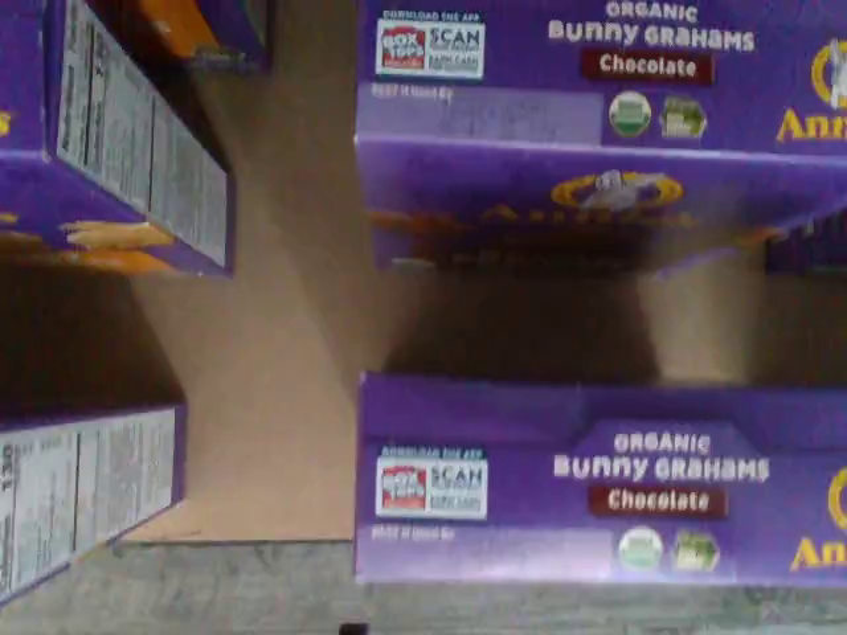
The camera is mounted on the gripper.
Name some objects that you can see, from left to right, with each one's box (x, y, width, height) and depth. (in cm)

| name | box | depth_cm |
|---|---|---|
| purple cracker box | [0, 0, 234, 275] | 21.2 |
| purple cracker box | [0, 405, 187, 201] | 24.2 |
| brown cardboard sheet | [0, 0, 847, 541] | 37.8 |
| purple cracker box | [93, 0, 182, 73] | 34.2 |
| purple cracker box | [355, 374, 492, 212] | 17.7 |
| purple cracker box | [356, 0, 491, 271] | 18.7 |
| purple cracker box | [766, 212, 81, 63] | 35.4 |

